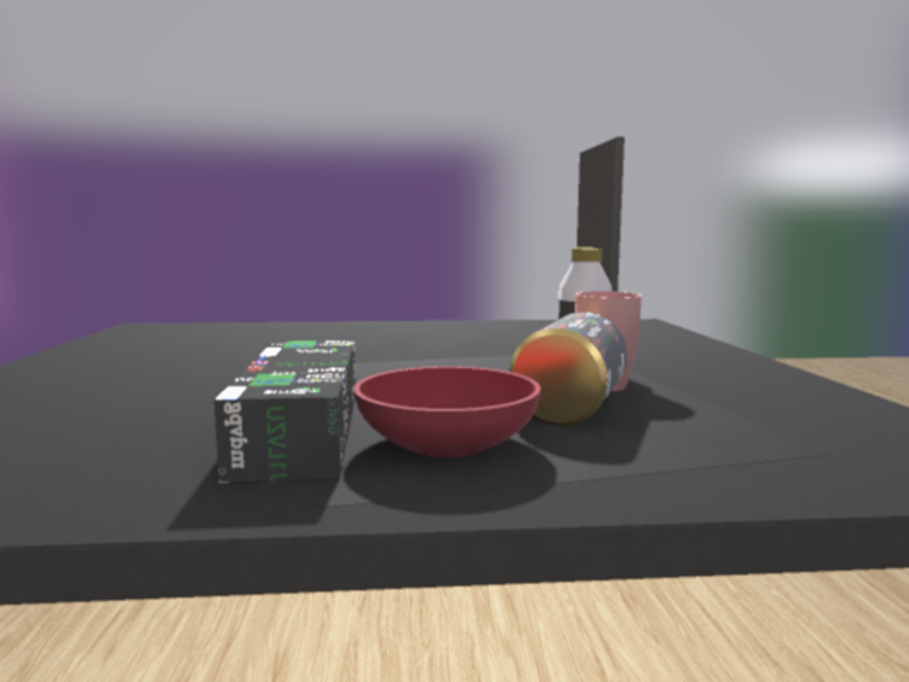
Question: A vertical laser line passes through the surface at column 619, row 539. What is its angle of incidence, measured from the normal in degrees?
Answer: 90°

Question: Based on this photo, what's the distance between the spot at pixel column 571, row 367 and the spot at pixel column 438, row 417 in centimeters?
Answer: 13.6 centimeters

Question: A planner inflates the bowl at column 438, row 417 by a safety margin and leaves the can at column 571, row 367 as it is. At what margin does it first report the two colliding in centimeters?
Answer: 1.0 centimeters

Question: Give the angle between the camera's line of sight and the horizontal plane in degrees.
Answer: 10°

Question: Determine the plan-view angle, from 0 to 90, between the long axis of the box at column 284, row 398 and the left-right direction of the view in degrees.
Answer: 84°

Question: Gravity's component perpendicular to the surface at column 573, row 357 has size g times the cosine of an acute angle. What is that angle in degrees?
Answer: 90°

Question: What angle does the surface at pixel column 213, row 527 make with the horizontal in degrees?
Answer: 0°

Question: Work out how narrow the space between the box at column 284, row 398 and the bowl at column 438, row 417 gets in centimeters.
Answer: 0.6 centimeters

